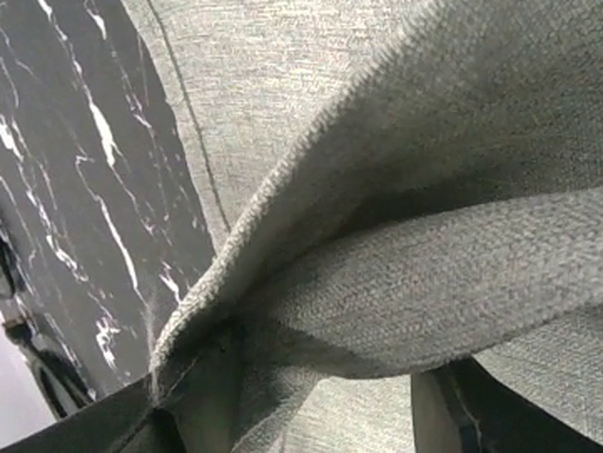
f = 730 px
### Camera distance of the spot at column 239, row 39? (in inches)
7.8

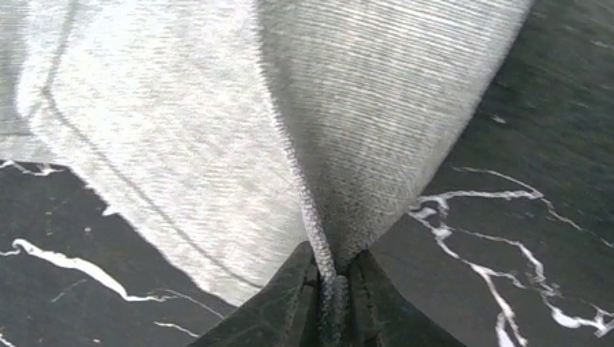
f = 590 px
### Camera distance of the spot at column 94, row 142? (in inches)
7.3

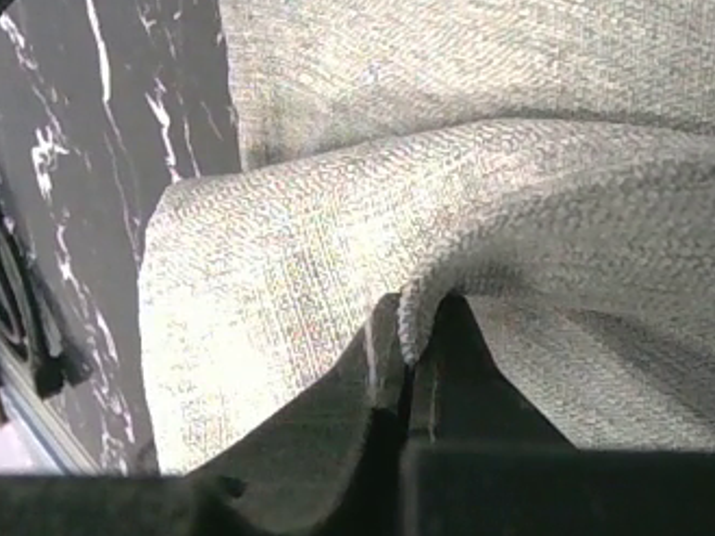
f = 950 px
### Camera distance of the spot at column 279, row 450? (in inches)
3.4

